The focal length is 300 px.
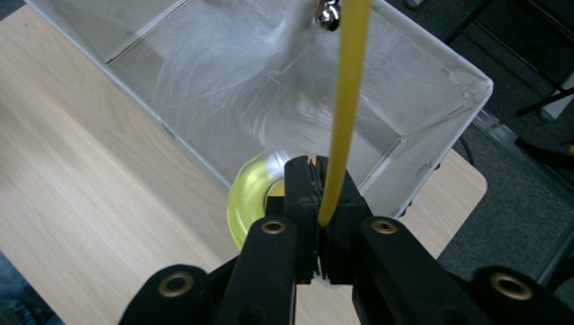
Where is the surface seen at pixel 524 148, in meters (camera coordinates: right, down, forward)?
(0.989, -0.058, 1.212)

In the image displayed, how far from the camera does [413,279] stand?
0.055 m

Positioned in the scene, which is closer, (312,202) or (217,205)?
(312,202)

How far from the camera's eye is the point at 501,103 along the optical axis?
126.4 centimetres

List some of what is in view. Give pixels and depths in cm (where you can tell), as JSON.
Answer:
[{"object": "open bin", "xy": [435, 81], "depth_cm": 36.6}, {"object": "thin yellow wand", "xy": [345, 102]}, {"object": "small silver bell", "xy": [328, 12]}]

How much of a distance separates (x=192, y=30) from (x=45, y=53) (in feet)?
0.814

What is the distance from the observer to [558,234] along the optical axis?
114.9 cm

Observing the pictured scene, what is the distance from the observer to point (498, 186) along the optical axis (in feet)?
3.860

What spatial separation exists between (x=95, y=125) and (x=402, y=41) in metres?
0.472

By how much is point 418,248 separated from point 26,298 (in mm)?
632

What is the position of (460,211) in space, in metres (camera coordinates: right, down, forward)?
(0.285, 0.081, 0.479)

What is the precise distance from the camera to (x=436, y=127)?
0.384m

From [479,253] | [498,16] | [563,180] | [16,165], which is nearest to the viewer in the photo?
[16,165]

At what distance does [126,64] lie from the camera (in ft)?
1.612

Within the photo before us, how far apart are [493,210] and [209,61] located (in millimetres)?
1206

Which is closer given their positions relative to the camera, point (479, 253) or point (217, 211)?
point (217, 211)

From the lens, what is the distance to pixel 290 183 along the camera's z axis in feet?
0.314

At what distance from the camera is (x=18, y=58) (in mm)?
488
